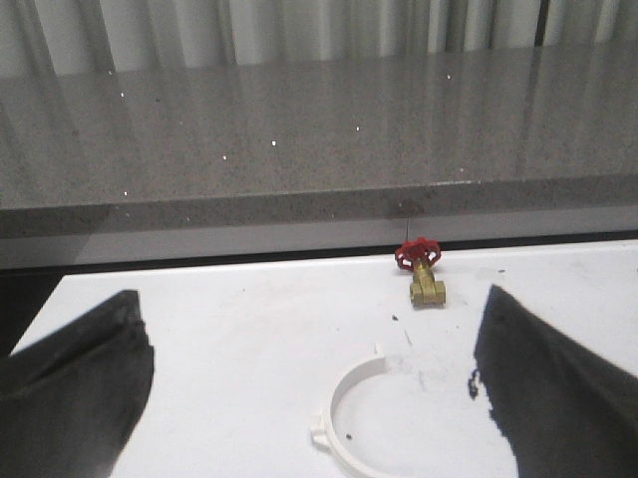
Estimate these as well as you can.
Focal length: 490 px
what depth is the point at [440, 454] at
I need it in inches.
14.7 in.
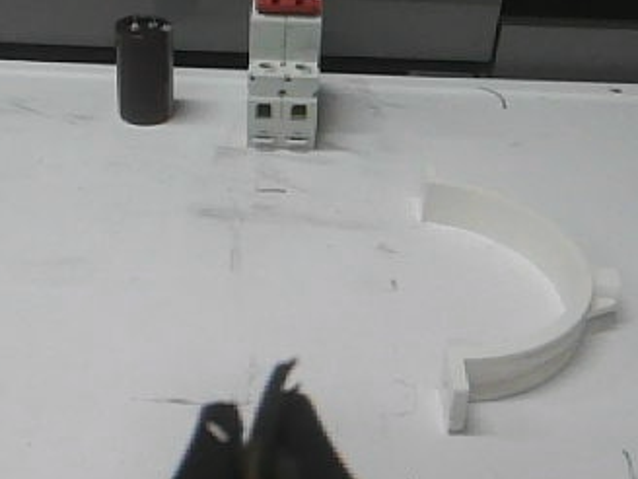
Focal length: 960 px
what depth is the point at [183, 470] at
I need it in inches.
3.7 in.
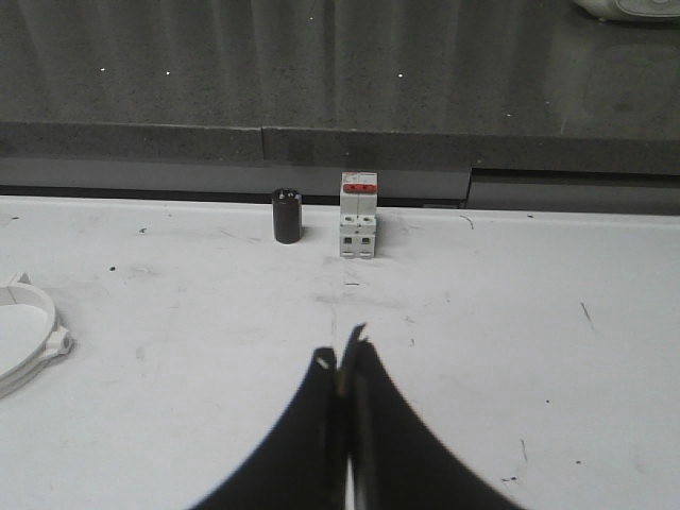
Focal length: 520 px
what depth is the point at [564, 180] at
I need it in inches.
22.9 in.
